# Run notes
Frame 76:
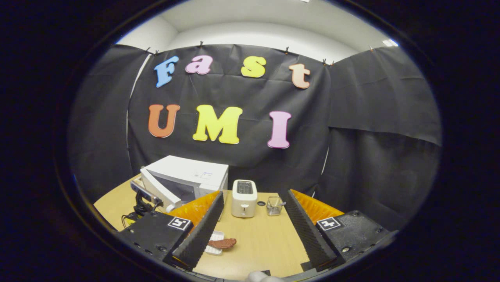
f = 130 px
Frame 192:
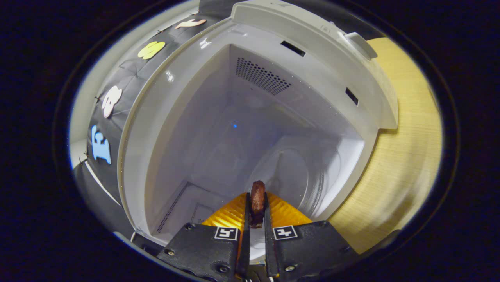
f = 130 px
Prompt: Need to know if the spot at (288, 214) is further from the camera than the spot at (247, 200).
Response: No

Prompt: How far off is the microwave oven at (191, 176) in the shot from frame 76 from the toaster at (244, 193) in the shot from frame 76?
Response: The real-world distance between the toaster at (244, 193) in the shot from frame 76 and the microwave oven at (191, 176) in the shot from frame 76 is approximately 25.2 centimeters.

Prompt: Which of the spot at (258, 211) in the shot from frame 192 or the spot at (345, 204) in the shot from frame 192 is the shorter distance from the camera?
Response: Of the spot at (258, 211) in the shot from frame 192 and the spot at (345, 204) in the shot from frame 192, nearest the camera position is the spot at (258, 211) in the shot from frame 192.

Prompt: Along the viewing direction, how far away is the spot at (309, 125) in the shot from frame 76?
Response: The spot at (309, 125) in the shot from frame 76 is at a depth of 91.9 centimeters.

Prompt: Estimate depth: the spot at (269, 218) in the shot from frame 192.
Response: The camera's distance to the spot at (269, 218) in the shot from frame 192 comes out to 8.2 centimeters.

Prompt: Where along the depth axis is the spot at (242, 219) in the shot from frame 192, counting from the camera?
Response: The camera is separated from the spot at (242, 219) in the shot from frame 192 by 8.2 centimeters.

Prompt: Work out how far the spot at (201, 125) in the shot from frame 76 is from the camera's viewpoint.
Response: The distance between the lens and the spot at (201, 125) in the shot from frame 76 is 87.1 centimeters.

